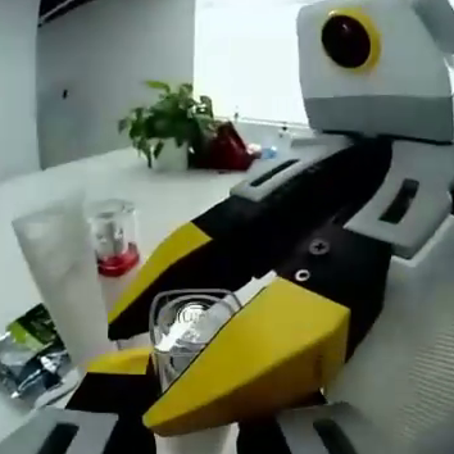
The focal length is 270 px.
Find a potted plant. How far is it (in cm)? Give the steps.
Position in the image: (173, 127)
Edge pixels: (144, 106), (199, 147)
Size in pixels = √((199 − 144)² + (147 − 106)²) = 69 px
Physical size ≈ 25.2 cm
Depth = focal length × physical size ÷ size in pixels = 270 × 25.2 ÷ 69 = 98.6 cm
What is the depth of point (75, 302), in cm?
16.0
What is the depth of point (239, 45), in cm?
202.2
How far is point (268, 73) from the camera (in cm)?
203.0
